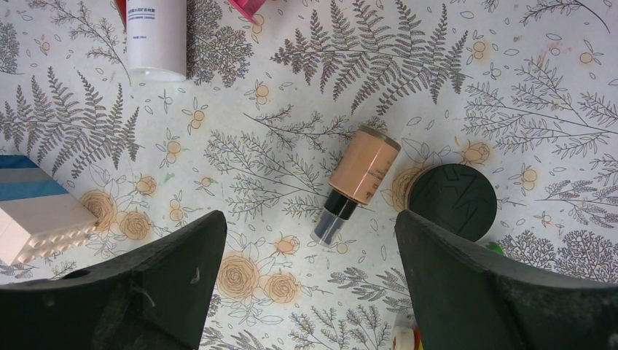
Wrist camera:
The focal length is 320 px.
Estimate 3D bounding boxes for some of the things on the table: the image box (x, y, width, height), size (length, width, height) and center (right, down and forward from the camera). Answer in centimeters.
- foundation bottle: [310, 126, 91, 120]; [9.5, 3.4, 3.6]; [3.1, 1.1, 24.7] cm

